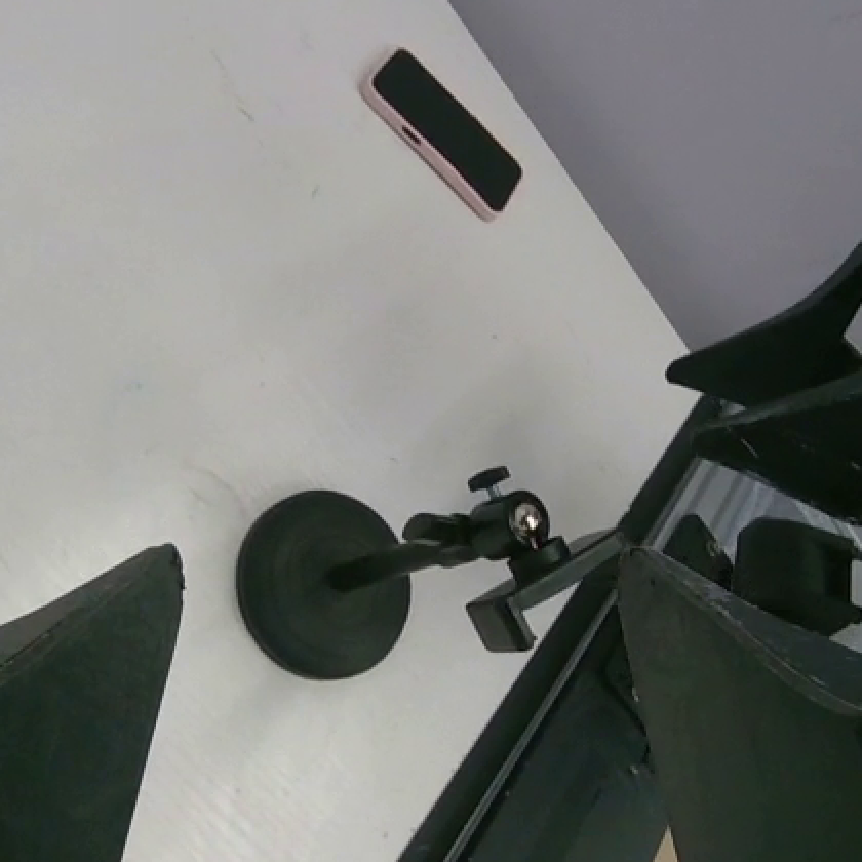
depth of the stand at pixel (327, 583) ... 462 millimeters
the stand at pixel (327, 583) horizontal side vs hand ... left
